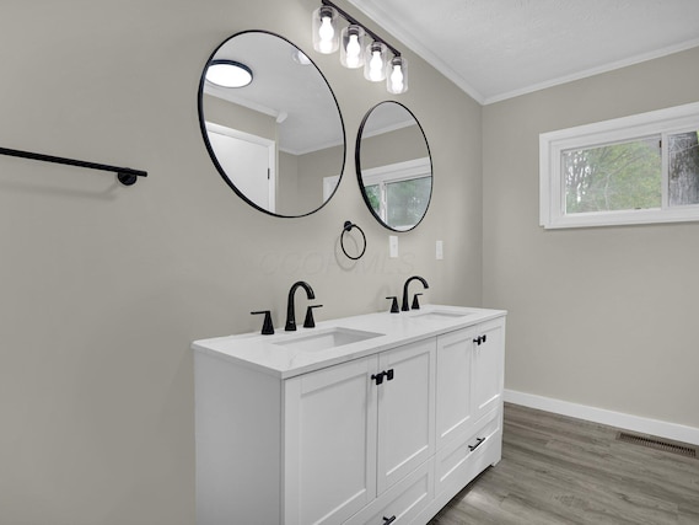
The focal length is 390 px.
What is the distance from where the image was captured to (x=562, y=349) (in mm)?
3027

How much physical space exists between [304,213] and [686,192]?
2546mm

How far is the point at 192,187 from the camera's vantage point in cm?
137

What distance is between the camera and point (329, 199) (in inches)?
75.3

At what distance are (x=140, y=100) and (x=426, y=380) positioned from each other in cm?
144

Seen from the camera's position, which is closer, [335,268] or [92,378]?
[92,378]

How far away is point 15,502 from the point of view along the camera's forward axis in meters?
0.99

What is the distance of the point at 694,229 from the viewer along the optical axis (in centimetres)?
254

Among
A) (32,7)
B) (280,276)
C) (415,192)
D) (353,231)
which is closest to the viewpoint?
(32,7)

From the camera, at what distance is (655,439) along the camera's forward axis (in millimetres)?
2602

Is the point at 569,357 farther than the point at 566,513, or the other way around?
the point at 569,357

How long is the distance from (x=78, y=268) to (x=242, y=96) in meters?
0.88

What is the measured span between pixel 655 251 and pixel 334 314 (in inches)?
88.6

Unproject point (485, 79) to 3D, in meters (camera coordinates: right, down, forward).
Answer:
(1.03, -1.39, 3.02)

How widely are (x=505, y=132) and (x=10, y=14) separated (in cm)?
317

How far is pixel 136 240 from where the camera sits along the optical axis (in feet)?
4.02

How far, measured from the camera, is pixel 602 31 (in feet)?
7.90

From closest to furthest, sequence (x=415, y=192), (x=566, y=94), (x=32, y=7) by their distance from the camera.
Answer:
(x=32, y=7) < (x=415, y=192) < (x=566, y=94)

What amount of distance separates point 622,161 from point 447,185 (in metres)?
1.24

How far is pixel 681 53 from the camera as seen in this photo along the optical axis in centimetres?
258

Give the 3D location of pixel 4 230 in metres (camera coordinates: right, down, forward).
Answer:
(-0.89, -0.08, 0.98)

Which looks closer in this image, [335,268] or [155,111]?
[155,111]

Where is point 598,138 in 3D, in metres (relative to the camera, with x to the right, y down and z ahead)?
(1.78, -0.89, 2.87)
